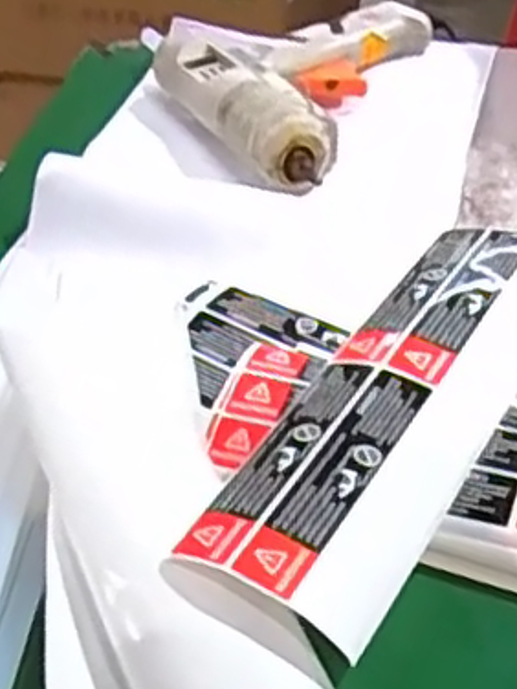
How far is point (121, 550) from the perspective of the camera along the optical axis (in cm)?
37.9

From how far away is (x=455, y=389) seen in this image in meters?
0.429

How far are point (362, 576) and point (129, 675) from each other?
0.083 metres

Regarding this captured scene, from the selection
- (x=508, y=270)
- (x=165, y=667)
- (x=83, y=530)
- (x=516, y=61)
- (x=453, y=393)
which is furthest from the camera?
(x=516, y=61)

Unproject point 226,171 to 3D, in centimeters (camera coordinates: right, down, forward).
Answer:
(-1.9, -9.7, 64.4)

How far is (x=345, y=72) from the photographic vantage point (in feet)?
2.247

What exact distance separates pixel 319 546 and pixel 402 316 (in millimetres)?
136

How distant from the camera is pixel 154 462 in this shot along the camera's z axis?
0.413 metres

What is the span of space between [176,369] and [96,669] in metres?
0.154

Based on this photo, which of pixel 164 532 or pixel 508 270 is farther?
pixel 508 270

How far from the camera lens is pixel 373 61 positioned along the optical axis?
71.2cm

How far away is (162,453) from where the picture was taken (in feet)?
1.375

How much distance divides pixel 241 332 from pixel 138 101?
0.872 feet

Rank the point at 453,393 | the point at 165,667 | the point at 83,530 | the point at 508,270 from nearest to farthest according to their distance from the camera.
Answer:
the point at 165,667 < the point at 83,530 < the point at 453,393 < the point at 508,270

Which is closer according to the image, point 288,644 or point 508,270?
point 288,644

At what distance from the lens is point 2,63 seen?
213.7 centimetres

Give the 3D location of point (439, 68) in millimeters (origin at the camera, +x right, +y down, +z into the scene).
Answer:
(109, -166, 709)

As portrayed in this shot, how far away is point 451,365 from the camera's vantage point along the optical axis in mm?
438

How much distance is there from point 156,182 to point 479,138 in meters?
0.176

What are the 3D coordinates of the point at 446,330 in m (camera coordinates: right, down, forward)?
(0.075, -0.005, 0.454)

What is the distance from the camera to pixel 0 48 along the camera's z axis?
2.108 m

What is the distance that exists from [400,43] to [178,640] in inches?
18.71

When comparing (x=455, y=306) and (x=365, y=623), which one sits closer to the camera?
(x=365, y=623)
